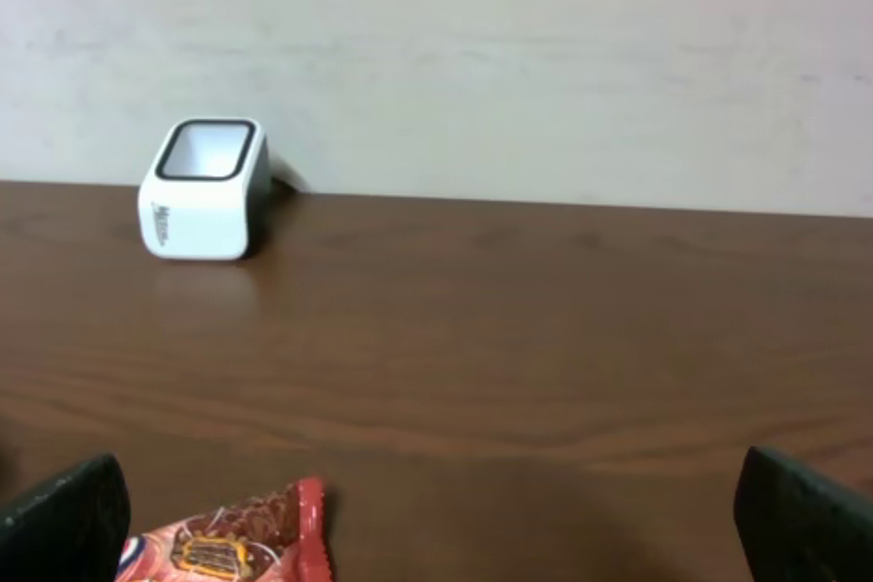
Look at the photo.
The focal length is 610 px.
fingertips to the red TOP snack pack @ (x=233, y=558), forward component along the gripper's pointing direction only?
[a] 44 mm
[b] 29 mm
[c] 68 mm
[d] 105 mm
d
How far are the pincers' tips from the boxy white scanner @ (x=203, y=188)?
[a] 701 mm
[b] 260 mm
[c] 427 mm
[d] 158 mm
c
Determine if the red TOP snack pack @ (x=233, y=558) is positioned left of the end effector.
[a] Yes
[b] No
a
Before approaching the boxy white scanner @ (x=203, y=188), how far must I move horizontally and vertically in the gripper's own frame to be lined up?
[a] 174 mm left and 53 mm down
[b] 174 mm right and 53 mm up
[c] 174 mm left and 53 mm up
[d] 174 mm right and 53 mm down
a
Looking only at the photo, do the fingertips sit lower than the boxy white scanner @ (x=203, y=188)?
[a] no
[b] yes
b
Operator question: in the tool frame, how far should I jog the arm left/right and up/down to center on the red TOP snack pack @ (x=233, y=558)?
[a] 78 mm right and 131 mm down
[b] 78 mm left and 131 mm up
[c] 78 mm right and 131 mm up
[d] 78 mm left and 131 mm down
d
